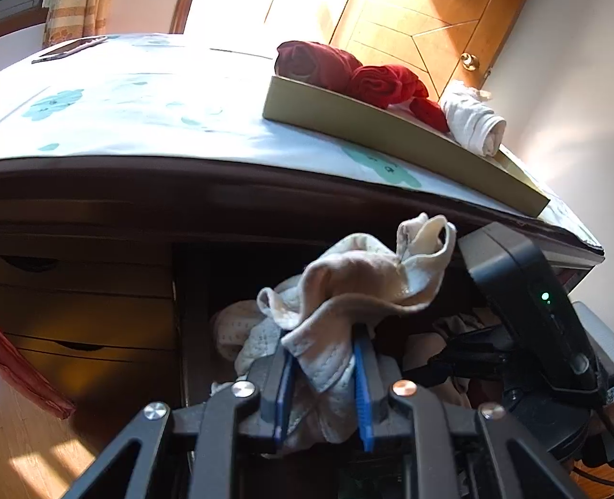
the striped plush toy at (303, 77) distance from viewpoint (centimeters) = not in frame
